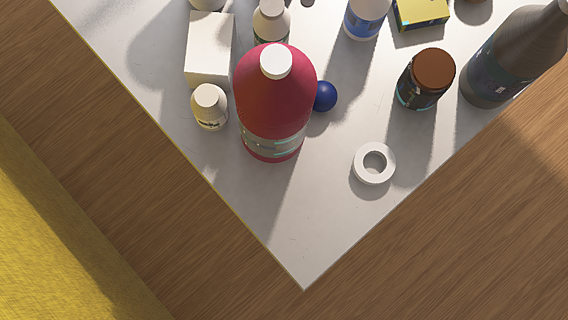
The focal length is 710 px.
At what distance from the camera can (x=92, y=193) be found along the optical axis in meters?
1.624

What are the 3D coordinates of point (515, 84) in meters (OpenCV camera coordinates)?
(0.278, -0.091, 0.855)

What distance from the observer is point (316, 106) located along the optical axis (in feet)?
3.082

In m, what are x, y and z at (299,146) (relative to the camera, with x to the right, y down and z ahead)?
(0.020, -0.018, 0.928)

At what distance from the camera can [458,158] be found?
166.0 centimetres

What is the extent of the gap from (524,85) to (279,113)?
33.5cm

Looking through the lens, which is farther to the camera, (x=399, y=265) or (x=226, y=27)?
(x=399, y=265)

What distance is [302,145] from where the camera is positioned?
95.7cm

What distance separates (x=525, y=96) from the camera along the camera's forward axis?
1.690m

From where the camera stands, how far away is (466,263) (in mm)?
1618

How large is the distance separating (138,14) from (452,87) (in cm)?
44.6

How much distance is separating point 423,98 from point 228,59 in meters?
0.253

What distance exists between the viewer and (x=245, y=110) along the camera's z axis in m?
0.727

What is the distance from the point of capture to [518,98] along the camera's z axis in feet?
5.540

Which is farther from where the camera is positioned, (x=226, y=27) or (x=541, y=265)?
(x=541, y=265)

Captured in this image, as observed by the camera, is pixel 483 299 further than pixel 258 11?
Yes

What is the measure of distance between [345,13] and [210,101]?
0.231 m
